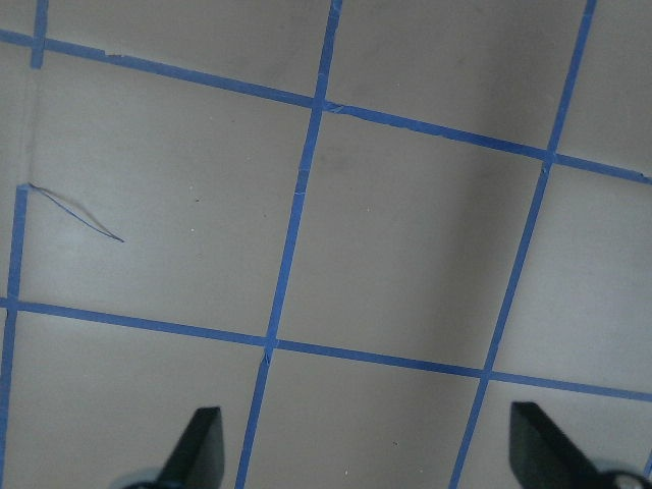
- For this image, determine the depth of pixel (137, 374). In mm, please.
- Measured from the camera, pixel (137, 374) is 476 millimeters away.
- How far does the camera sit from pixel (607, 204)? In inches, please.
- Pixel (607, 204) has a depth from the camera of 19.5 inches.
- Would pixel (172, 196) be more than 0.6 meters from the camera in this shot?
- Nope
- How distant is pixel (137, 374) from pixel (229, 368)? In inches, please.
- The direct distance between pixel (229, 368) and pixel (137, 374) works out to 3.6 inches.
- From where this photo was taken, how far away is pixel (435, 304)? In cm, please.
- In camera coordinates, pixel (435, 304) has a depth of 49.7 centimeters.
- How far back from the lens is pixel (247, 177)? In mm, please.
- The camera is separated from pixel (247, 177) by 448 millimeters.
